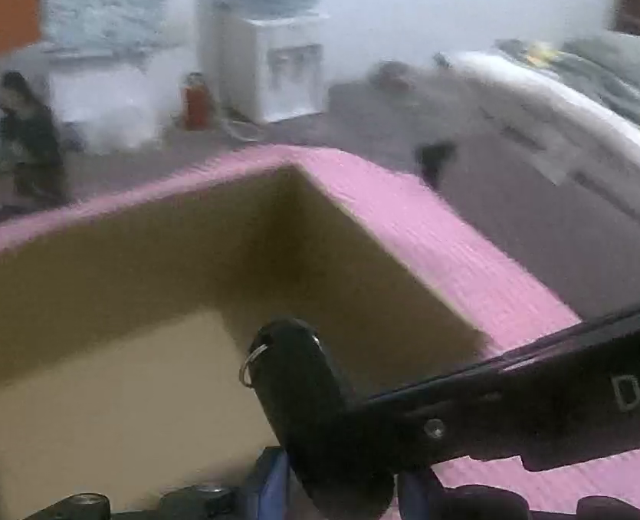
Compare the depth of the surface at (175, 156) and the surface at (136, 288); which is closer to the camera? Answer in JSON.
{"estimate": "surface at (136, 288)"}

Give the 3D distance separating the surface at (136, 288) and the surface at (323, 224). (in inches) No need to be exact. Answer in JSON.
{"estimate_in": 6}

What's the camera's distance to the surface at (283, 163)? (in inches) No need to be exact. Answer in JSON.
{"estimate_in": 16}

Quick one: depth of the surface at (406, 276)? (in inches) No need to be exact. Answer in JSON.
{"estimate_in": 13}

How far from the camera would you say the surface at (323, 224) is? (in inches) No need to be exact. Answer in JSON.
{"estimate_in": 16}

